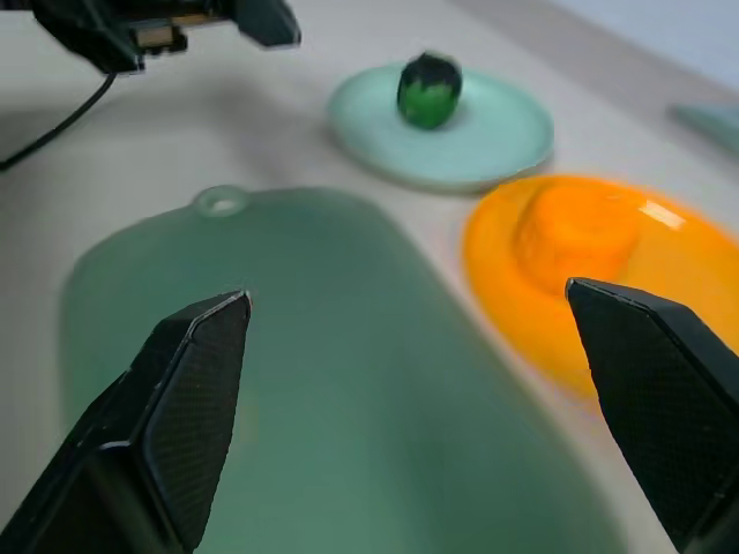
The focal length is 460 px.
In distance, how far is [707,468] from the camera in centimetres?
6.2

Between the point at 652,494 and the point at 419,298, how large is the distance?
0.698ft

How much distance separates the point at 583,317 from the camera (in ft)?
0.31

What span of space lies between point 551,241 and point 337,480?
7.14 inches

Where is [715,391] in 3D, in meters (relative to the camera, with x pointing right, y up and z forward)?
(0.048, -0.016, 0.061)

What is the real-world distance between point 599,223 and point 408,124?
21.1cm

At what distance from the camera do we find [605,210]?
283 millimetres

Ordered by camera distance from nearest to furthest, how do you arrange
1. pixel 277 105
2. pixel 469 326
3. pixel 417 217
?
pixel 469 326
pixel 417 217
pixel 277 105

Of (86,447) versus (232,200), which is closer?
(86,447)

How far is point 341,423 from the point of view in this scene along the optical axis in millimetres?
222

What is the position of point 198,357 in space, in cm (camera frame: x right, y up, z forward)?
(-2.6, -1.3, 7.2)

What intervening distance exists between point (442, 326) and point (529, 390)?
0.06 metres

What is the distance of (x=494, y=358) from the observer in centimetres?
25.7

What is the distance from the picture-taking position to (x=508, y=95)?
0.47m

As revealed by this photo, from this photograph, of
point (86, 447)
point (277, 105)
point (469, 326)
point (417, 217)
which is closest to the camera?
point (86, 447)

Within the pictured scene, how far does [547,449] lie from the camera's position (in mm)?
222

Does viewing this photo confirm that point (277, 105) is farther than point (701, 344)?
Yes

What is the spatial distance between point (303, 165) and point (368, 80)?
14.4 centimetres

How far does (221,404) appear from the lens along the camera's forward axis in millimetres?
81

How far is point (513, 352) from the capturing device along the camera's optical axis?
0.26m

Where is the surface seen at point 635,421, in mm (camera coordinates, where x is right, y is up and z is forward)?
(47, -25, 77)
